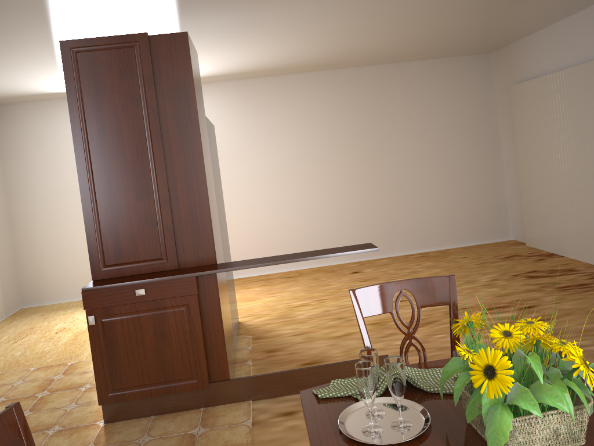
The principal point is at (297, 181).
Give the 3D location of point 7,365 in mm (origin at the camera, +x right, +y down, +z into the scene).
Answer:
(-2348, 1487, 4156)

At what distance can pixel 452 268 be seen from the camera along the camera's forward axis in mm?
5602

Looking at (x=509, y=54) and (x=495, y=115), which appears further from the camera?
(x=495, y=115)

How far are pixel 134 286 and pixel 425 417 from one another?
6.90 feet

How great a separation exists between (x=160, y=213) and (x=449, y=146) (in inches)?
181

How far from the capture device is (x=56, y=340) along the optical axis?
470cm

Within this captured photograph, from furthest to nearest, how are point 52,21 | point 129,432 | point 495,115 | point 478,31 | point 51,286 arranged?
1. point 495,115
2. point 51,286
3. point 478,31
4. point 52,21
5. point 129,432

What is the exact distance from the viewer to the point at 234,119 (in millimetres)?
6386

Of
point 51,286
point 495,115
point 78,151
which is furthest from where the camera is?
point 495,115

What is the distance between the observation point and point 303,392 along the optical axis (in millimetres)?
1329

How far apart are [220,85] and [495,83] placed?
3547mm

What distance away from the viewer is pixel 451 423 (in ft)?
3.59

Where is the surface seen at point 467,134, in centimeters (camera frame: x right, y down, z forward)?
(221, -62, 666)

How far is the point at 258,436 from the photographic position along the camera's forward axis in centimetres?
259

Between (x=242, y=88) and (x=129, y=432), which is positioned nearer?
(x=129, y=432)

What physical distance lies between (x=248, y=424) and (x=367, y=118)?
14.8 ft

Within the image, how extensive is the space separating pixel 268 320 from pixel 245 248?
2.00 metres

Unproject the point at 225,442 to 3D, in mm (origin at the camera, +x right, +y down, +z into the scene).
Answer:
(-355, 1301, 2560)

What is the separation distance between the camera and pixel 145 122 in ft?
9.87

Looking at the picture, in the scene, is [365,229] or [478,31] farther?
[365,229]

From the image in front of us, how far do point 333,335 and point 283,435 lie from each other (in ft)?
4.58

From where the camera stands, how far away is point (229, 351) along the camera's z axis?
10.4ft

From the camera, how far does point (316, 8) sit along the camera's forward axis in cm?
376
